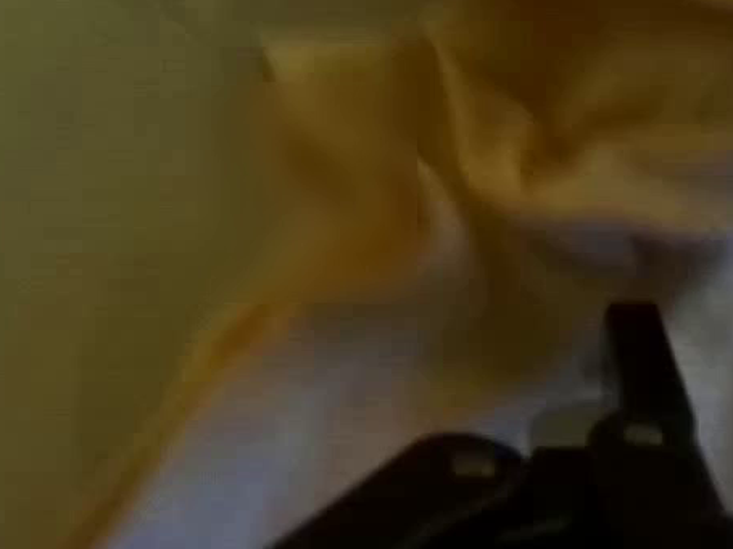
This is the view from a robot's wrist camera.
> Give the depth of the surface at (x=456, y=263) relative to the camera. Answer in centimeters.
The depth of the surface at (x=456, y=263) is 18.2 cm.
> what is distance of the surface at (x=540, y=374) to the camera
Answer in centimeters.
From the viewpoint of this photo, the surface at (x=540, y=374) is 19.3 cm away.
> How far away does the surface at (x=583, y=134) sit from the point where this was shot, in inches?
From the viewpoint of this photo, the surface at (x=583, y=134) is 6.8 in away.
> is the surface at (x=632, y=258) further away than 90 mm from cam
Yes
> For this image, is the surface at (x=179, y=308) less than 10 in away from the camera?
Yes
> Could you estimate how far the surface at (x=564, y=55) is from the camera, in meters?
Looking through the camera, the surface at (x=564, y=55) is about 0.174 m away.
